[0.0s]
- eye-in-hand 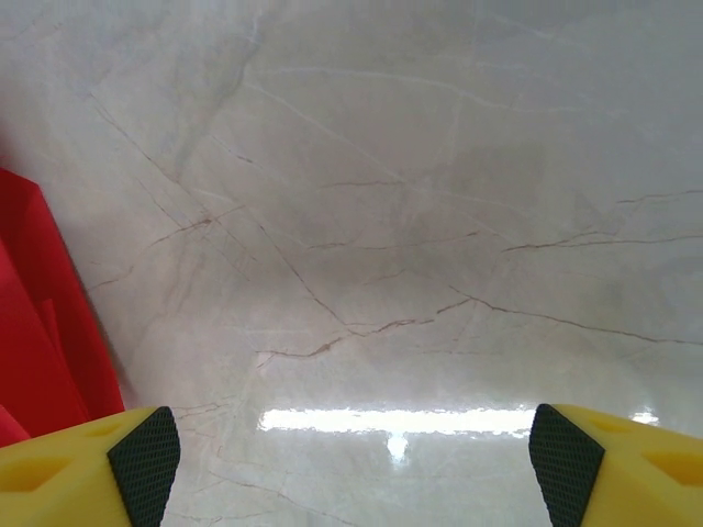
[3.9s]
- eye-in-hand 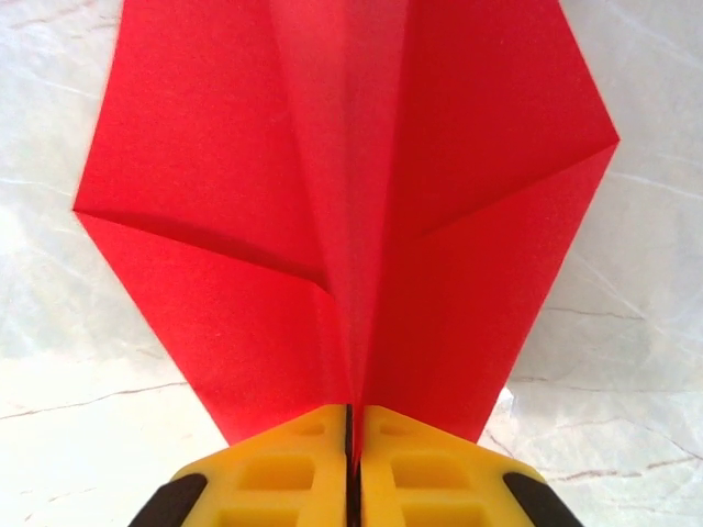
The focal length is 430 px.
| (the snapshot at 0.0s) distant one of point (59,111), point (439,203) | point (59,111) |
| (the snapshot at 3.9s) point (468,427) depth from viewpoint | 102mm |
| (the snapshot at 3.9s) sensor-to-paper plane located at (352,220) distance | 93mm |
